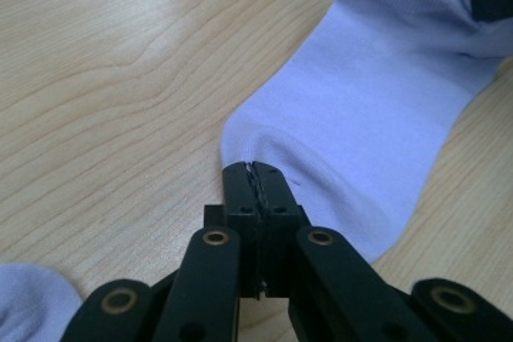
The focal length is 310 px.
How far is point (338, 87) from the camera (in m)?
0.145
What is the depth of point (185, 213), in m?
0.120
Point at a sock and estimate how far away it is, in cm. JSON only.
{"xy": [348, 118], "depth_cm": 13.3}
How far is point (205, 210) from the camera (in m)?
0.092
